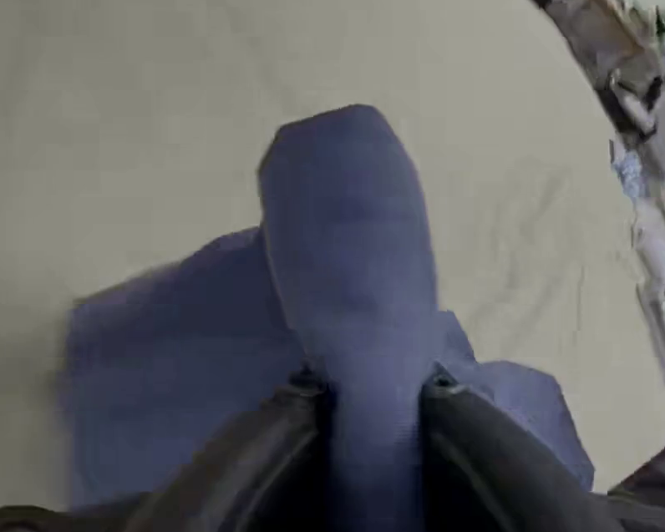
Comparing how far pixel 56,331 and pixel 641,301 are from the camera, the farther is pixel 641,301.
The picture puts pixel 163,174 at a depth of 24.0cm.
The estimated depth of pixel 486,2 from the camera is 81.7cm.
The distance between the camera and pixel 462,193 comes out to 41.9cm.
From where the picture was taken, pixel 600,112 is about 104.3cm away.
